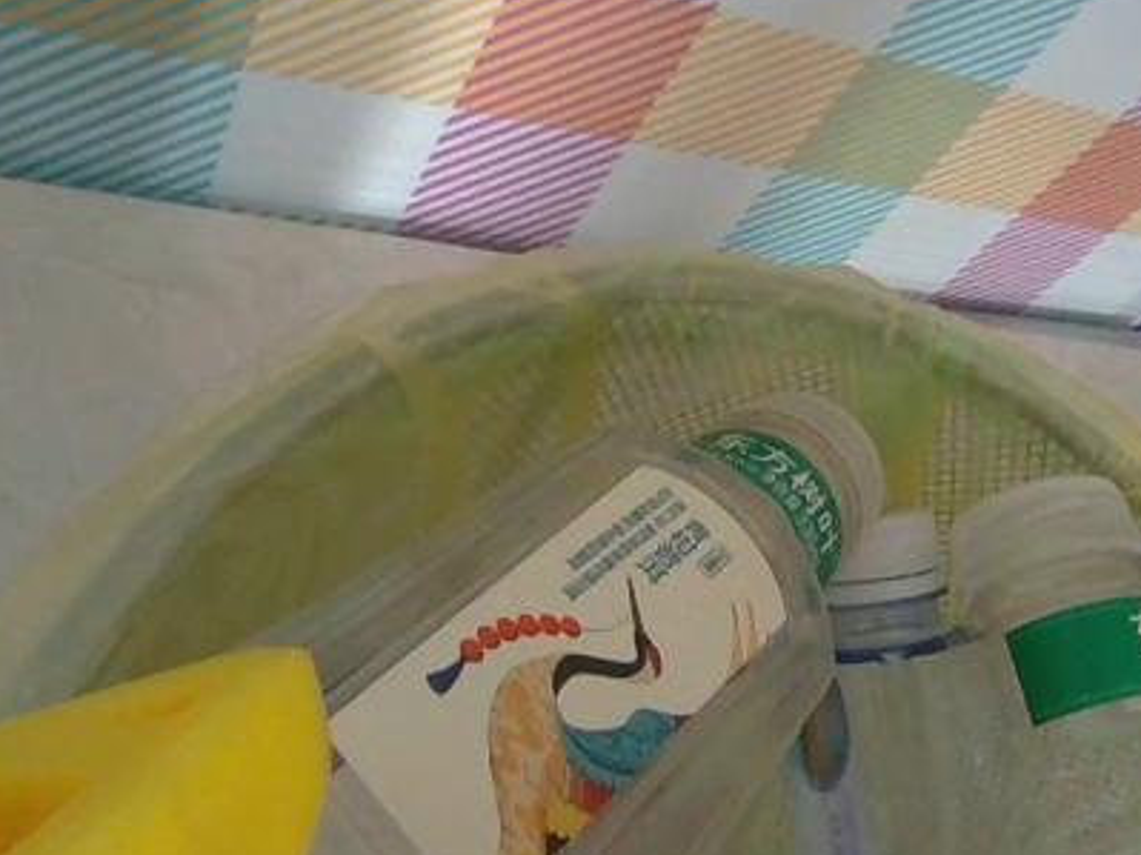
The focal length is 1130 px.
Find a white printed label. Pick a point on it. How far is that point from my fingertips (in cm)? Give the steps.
Where the fingertips would meet: pixel (742, 706), depth ≈ 9.3 cm
White printed label: pixel (504, 733), depth ≈ 12.5 cm
Forward = object depth − fingertip depth = 12.5 − 9.3 = 3.2 cm
Right of the fingertips ≈ -2.6 cm
Down from the fingertips ≈ 1.5 cm
Total distance = √(forward² + right² + down²) = √(3.2² + (-2.6)² + 1.5²) = 4.4 cm
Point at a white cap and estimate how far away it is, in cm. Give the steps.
Position in the image: (893, 564)
Edges: (877, 522), (886, 602)
Size in the image = √((886 − 877)² + (602 − 522)²) = 81 px
Physical size ≈ 1.8 cm
Distance = focal length × physical size / size in the image = 1130 × 1.8 / 81 = 25.1 cm
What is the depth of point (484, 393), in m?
0.197
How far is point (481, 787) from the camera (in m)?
0.119
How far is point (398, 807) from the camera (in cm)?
11.2
